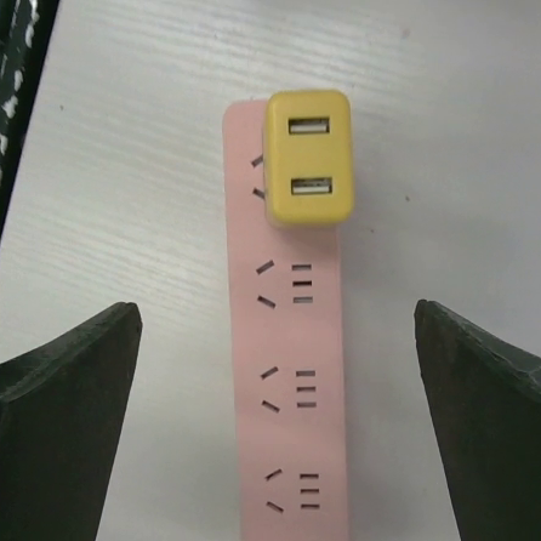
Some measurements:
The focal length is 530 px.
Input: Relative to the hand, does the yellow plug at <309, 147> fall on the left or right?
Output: Right, that's it.
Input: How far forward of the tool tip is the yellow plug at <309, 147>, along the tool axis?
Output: 4.1 cm ahead.
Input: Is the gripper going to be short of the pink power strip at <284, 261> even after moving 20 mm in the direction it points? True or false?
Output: True.
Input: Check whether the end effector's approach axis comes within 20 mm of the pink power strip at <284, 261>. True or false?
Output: False.
